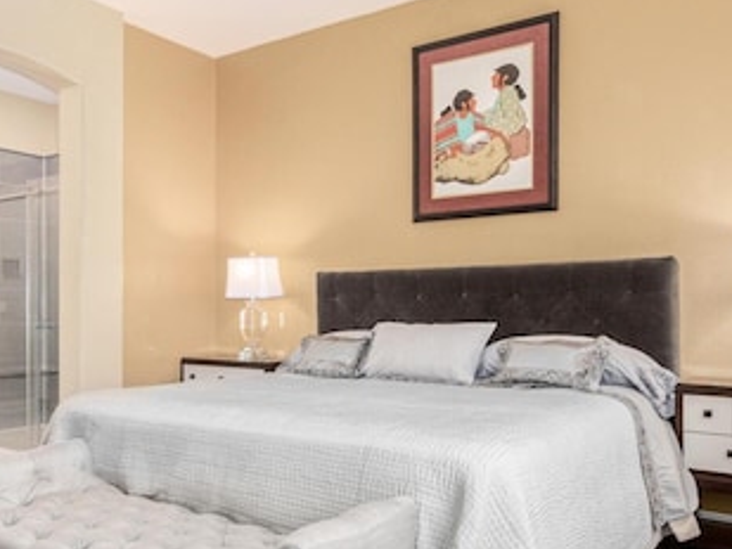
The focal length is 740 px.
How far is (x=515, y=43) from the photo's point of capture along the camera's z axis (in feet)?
13.4

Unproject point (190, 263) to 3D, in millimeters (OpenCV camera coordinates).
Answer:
(-1206, -71, 4961)

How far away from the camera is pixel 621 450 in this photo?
262cm

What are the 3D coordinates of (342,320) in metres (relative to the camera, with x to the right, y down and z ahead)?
(-0.16, 0.28, 4.40)

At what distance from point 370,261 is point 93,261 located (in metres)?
1.64

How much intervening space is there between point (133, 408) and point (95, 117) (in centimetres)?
234

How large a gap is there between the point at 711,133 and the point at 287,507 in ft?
8.80

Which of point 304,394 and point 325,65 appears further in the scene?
point 325,65

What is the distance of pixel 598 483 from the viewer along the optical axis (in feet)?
7.69

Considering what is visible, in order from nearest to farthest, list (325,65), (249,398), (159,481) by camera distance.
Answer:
(159,481)
(249,398)
(325,65)

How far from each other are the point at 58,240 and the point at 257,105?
5.28 feet

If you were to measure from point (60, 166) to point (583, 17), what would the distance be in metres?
2.92

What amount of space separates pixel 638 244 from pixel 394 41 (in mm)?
1805

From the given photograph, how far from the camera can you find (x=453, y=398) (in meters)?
2.82

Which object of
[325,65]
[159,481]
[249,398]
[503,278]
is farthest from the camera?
[325,65]

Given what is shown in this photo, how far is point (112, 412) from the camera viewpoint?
2.47 m

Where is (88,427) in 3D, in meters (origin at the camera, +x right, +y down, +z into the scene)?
(-0.98, 0.54, 2.50)

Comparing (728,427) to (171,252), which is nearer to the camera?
(728,427)

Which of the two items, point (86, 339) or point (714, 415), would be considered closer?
point (714, 415)

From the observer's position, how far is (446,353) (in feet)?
11.3

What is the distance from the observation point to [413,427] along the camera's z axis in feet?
6.96

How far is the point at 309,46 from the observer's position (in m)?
4.81

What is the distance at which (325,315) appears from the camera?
4.49m
